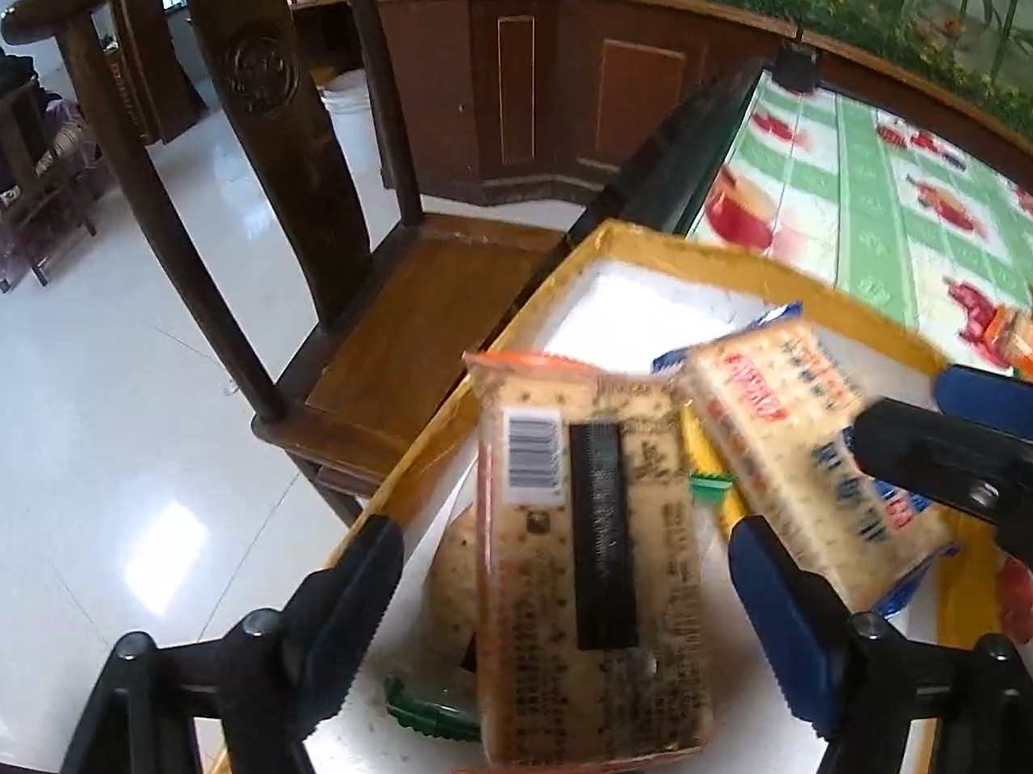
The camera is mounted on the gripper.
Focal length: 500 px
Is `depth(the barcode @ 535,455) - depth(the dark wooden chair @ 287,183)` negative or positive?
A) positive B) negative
B) negative
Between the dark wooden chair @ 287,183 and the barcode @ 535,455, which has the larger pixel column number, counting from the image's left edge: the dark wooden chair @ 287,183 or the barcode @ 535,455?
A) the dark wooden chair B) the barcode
B) the barcode
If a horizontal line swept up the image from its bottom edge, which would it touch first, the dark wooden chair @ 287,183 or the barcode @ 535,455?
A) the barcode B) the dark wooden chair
A) the barcode
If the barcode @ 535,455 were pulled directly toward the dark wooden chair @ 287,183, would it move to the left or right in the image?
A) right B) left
B) left
